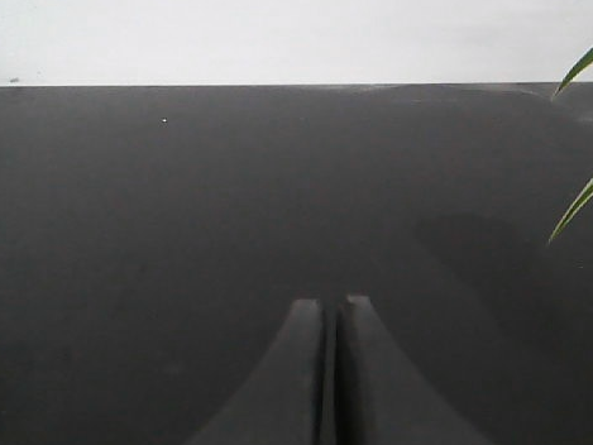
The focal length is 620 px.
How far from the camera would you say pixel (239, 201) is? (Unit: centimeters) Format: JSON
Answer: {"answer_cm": 54.7}
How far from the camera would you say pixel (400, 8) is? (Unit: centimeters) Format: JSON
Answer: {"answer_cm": 76.3}
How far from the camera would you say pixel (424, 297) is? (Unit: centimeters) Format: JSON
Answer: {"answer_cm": 42.5}
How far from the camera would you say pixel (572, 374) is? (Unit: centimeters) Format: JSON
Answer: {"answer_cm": 36.2}
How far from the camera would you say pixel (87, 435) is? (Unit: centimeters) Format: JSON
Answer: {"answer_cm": 33.9}
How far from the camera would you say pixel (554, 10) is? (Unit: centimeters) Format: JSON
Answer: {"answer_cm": 76.5}
